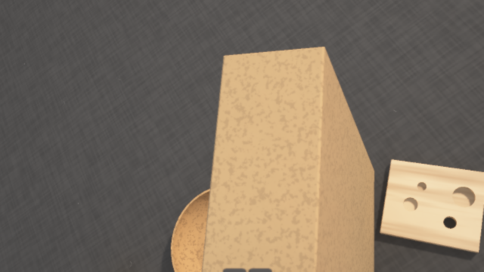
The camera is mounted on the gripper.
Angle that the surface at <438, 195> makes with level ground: 0°
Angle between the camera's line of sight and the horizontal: 64°
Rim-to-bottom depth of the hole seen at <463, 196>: 0.6 cm
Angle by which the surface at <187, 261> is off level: 50°
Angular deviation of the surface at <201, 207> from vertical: 35°
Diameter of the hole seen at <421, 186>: 0.7 cm
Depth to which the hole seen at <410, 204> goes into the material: 0.4 cm
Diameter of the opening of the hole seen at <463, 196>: 1.7 cm
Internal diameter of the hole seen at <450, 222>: 1.0 cm
